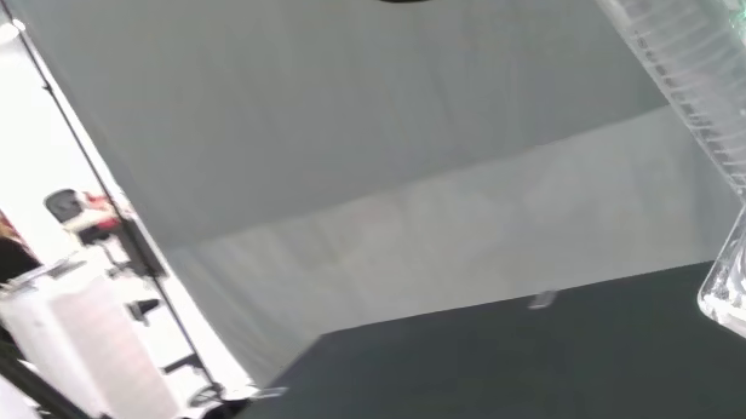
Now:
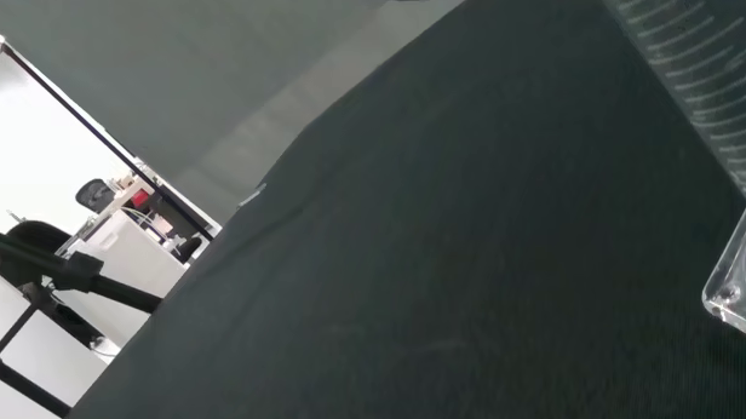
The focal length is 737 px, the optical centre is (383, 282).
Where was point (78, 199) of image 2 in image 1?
[46, 204]
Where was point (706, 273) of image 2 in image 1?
out of view
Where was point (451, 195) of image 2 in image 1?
out of view
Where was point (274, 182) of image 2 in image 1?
[292, 396]
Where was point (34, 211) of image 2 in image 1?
out of view
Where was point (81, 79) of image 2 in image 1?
[110, 138]
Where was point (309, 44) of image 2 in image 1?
[334, 192]
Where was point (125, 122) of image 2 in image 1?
[135, 188]
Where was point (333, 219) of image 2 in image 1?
out of view
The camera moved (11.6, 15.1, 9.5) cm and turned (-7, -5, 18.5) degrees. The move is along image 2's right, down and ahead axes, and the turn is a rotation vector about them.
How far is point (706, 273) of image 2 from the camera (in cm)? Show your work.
In image 1: out of view, so can't triangulate
Estimated depth ≈ 18.1 cm
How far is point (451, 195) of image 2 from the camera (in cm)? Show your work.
In image 1: out of view, so can't triangulate
Estimated depth ≈ 35.4 cm
